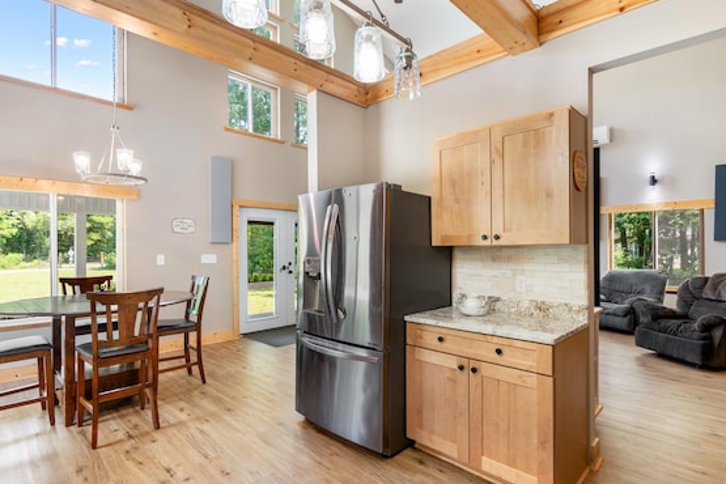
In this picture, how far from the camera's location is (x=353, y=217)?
2546 mm

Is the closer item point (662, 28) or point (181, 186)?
point (662, 28)

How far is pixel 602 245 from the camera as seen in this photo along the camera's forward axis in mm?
7563

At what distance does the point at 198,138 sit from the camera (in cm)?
506

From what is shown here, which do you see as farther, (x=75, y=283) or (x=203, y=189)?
(x=203, y=189)

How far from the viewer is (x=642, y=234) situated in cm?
720

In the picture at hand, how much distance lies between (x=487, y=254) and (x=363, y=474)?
1.63m

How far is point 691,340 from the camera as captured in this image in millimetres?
4271

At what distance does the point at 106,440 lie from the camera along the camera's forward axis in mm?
2673

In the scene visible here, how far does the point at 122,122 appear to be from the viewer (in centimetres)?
439

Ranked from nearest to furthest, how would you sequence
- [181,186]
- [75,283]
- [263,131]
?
[75,283]
[181,186]
[263,131]

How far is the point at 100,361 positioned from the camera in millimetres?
2676

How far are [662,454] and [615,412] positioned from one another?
2.20ft

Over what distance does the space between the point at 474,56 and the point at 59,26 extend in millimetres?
4528

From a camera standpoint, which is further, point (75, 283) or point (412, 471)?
point (75, 283)

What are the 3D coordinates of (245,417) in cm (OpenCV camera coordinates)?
(-94, 140, 305)

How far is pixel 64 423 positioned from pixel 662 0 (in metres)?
4.75

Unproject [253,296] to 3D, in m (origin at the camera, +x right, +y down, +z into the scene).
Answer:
(-1.71, 0.84, 5.88)

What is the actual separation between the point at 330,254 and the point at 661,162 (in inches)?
275

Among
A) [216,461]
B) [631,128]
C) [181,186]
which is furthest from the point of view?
[631,128]

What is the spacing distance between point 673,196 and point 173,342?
27.1 feet

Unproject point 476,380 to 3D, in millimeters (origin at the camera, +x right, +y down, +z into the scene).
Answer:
(638, 773, 2153)

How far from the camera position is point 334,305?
2628 millimetres
